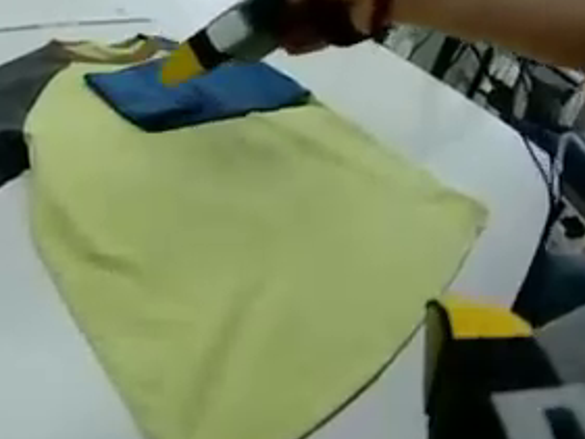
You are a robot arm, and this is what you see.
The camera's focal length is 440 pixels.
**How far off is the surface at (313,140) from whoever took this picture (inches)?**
17.0 inches

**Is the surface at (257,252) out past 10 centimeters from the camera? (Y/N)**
Y

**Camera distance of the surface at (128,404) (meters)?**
0.189 meters

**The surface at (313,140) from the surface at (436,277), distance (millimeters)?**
183 millimeters

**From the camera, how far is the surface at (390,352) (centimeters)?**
27.1 centimeters

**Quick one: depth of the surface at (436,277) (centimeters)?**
34.0 centimeters

